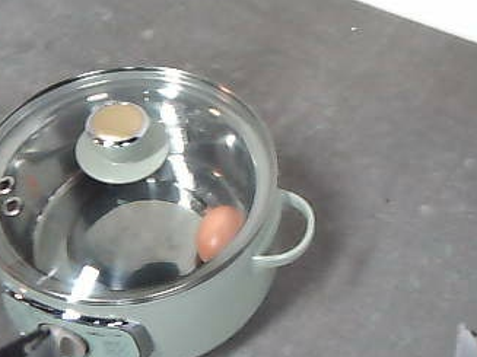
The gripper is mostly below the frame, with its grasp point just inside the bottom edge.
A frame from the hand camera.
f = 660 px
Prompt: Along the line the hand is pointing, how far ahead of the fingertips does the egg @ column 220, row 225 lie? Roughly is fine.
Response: 0.40 m

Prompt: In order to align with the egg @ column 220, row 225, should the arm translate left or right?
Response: left

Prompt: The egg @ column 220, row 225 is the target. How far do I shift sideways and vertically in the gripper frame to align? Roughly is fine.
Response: left: 0.04 m and down: 0.13 m

